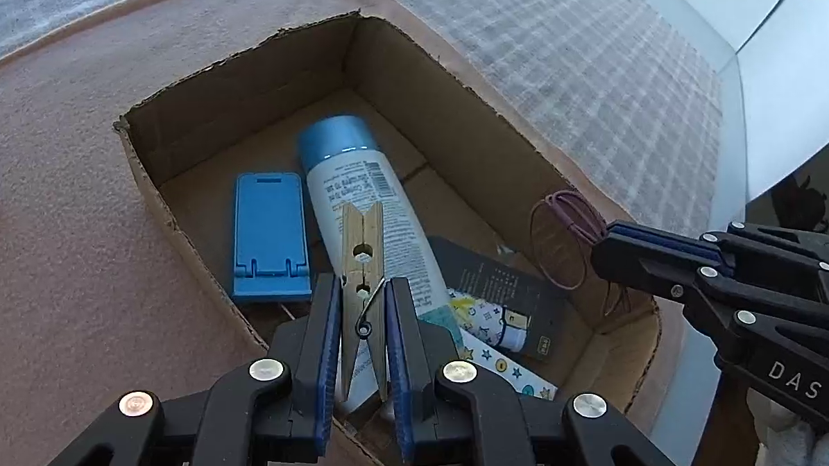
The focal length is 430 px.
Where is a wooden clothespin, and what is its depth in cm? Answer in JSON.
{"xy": [360, 250], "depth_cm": 13.3}
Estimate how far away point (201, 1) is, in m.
0.321
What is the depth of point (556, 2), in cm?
51.9
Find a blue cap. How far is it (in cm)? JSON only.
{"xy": [338, 138], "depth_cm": 22.8}
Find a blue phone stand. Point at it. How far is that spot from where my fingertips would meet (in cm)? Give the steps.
Where the fingertips would meet: pixel (361, 286), depth ≈ 13.1 cm
Blue phone stand: pixel (268, 231), depth ≈ 21.0 cm
Forward = object depth - fingertip depth = 21.0 - 13.1 = 7.9 cm
Right of the fingertips ≈ -4.7 cm
Down from the fingertips ≈ -0.6 cm
Distance = sqrt(forward^2 + right^2 + down^2) = sqrt(7.9^2 + (-4.7)^2 + (-0.6)^2) = 9.2 cm
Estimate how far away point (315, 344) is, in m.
0.087
